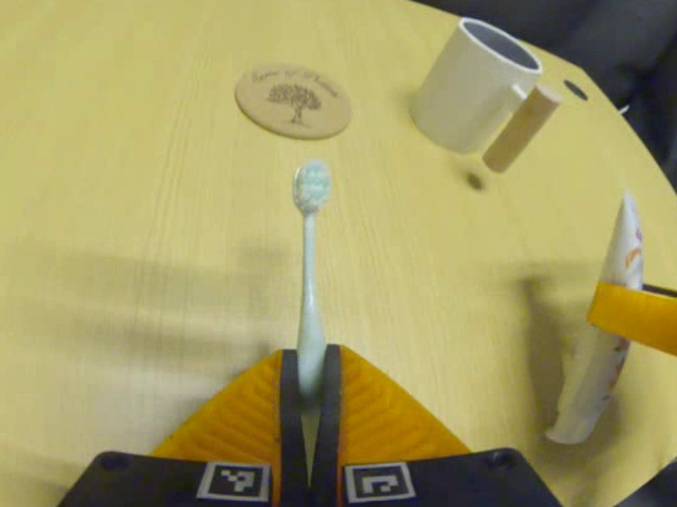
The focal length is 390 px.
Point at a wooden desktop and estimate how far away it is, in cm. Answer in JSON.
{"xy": [16, 237], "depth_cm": 16.3}
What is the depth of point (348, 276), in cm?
21.0
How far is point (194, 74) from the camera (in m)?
0.29
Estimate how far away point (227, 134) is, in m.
0.25
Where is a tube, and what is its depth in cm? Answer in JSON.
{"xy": [591, 379], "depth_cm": 14.4}
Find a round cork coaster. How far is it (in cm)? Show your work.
Position in the image: (295, 102)
Edge pixels: (237, 86), (350, 117)
Size in the image = √((350 - 237)² + (117 - 86)²) = 117 px
Real size ≈ 9.3 cm
Depth = focal length × real size / size in the image = 390 × 9.3 / 117 = 31.0 cm
